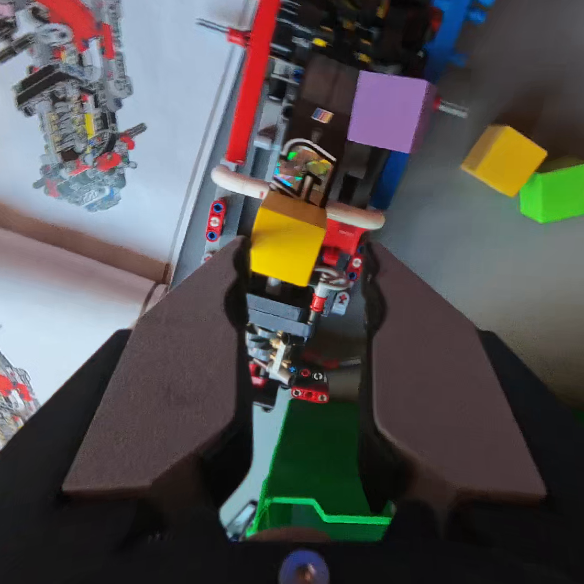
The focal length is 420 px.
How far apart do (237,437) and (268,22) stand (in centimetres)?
16.1

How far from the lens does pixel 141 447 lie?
71 mm

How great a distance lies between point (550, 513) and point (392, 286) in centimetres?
5.9

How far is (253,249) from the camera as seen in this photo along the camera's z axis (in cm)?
15.5

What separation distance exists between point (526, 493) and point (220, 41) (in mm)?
223

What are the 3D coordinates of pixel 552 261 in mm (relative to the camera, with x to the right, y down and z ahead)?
(155, -18, 243)

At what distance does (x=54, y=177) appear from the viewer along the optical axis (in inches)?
9.38

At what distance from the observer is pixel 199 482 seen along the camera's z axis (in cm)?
6.9

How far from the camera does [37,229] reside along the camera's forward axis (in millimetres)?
252

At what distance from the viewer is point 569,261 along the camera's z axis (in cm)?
24.2

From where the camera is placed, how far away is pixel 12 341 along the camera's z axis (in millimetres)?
247

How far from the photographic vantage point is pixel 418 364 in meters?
0.084

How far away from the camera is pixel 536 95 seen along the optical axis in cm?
20.9

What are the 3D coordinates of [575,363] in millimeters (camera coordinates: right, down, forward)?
(186, 46, 269)

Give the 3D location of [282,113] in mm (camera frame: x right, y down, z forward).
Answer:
(-4, -85, 199)
